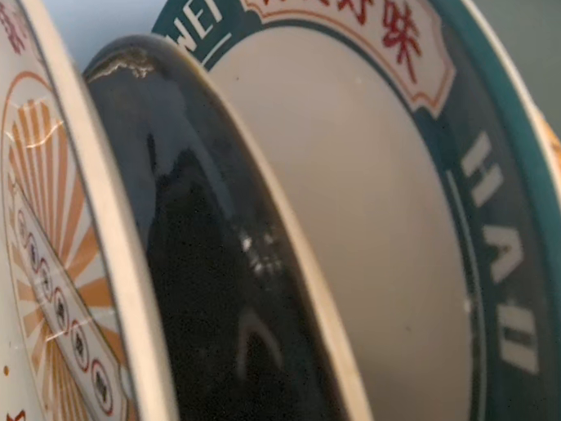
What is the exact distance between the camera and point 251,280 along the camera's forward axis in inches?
2.99

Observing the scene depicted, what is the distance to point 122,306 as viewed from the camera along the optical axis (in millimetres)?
65

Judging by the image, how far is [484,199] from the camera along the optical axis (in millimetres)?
94

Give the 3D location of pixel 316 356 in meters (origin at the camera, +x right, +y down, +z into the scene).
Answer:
(0.004, 0.016, 0.070)

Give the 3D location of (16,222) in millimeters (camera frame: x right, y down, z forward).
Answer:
(-82, 4, 159)

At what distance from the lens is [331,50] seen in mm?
128

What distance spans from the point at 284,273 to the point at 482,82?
0.139ft

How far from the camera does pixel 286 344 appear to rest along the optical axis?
0.073 metres

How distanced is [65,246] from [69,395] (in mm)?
43

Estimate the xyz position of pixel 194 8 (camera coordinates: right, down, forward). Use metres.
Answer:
(-0.028, -0.062, 0.174)

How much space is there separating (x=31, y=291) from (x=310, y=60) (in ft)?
0.341

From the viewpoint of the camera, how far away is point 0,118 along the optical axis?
0.497 ft

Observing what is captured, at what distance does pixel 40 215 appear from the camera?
146 millimetres

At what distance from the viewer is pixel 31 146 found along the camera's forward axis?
0.462 ft

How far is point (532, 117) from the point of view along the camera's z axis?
8.8cm

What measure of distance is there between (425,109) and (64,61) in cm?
6.4

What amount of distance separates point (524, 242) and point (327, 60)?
0.060m
